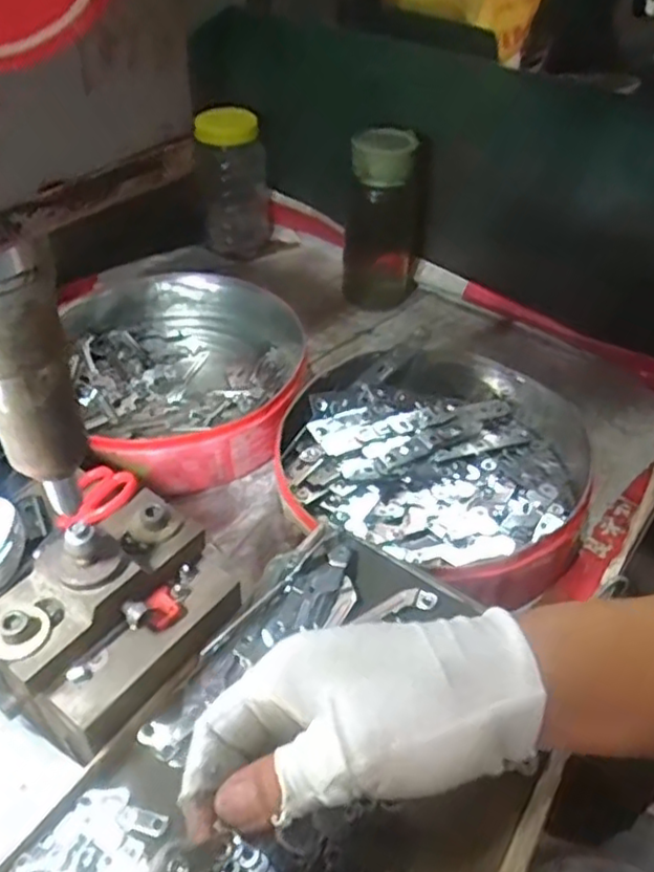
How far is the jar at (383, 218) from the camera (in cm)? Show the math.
Opposite edges: (391, 127), (378, 310)
True size ~ 19.0 cm
Size in pixels = sqrt((391 - 378)**2 + (310 - 127)**2) = 183 px
Focal length ~ 700 px
Distance from the camera = focal length * true size / size in pixels = 700 * 19.0 / 183 = 72.7 cm
